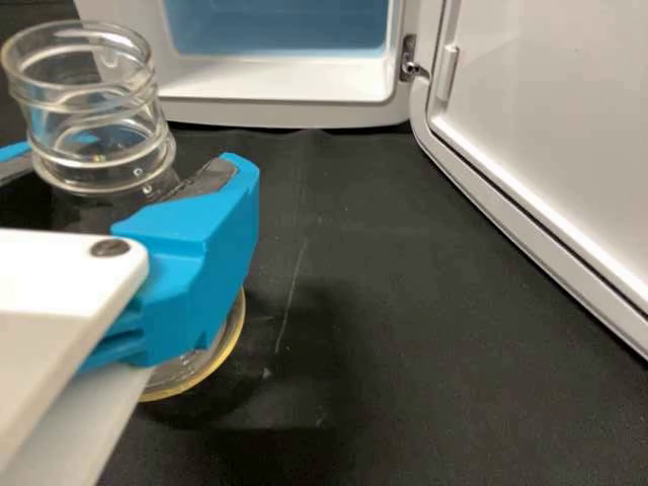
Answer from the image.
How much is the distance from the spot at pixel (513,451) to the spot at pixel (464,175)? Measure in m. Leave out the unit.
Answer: 0.174
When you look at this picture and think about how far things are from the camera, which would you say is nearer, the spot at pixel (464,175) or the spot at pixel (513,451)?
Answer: spot at pixel (513,451)
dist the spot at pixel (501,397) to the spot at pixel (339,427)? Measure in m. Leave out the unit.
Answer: 0.076
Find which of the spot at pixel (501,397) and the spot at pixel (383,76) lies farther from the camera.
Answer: spot at pixel (383,76)
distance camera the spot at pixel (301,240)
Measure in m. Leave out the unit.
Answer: 0.285
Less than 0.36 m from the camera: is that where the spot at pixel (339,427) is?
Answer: yes
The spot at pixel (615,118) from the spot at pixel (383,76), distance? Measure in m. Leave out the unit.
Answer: 0.223
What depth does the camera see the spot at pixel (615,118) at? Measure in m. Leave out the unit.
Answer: 0.193
